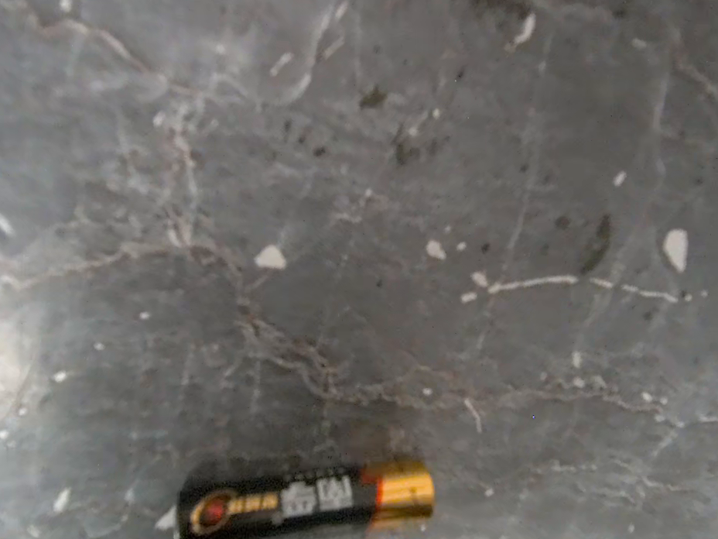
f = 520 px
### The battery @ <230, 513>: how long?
1.8 in

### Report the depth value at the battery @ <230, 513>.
3.4 in

